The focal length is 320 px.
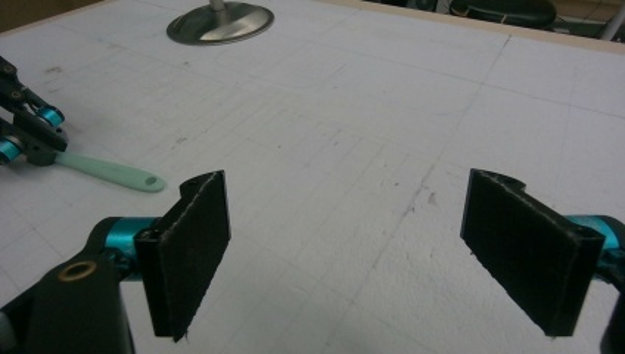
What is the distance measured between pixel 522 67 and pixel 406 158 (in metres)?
0.195

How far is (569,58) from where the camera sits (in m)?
0.332

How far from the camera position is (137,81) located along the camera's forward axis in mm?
339

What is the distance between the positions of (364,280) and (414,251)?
3.5cm

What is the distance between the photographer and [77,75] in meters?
0.357

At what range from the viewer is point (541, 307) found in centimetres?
7.0

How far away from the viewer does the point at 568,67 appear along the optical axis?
0.319 metres

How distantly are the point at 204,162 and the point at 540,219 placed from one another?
0.716 ft

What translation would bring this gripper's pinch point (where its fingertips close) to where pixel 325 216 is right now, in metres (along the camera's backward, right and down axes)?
(-0.090, -0.001, 0.018)

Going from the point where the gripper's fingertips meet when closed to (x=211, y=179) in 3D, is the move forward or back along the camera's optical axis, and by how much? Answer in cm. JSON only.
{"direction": "back", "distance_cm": 2.1}

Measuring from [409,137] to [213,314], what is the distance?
0.607 feet

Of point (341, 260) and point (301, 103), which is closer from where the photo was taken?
point (341, 260)

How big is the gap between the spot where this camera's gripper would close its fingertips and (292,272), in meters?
0.081

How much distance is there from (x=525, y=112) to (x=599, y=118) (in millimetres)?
54

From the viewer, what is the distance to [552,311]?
0.068 meters

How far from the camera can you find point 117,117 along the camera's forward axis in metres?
0.293

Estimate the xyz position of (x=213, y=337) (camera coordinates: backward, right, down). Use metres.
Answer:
(-0.154, -0.048, 0.078)

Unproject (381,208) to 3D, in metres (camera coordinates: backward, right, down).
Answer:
(-0.204, 0.044, 0.020)

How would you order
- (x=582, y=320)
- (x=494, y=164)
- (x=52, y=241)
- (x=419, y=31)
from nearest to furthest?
(x=582, y=320) < (x=52, y=241) < (x=494, y=164) < (x=419, y=31)

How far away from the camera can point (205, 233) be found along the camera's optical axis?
0.083 meters

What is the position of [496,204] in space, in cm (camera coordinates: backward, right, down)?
(-8.6, 5.0, 0.7)

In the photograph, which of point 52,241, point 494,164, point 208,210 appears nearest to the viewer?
point 208,210

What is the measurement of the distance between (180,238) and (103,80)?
14.14 inches

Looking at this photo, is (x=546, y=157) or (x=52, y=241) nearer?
(x=52, y=241)

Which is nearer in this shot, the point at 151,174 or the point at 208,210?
the point at 208,210

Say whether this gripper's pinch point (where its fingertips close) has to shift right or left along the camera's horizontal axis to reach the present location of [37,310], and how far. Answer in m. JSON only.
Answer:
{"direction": "left", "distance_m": 0.052}

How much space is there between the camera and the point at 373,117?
0.896 ft
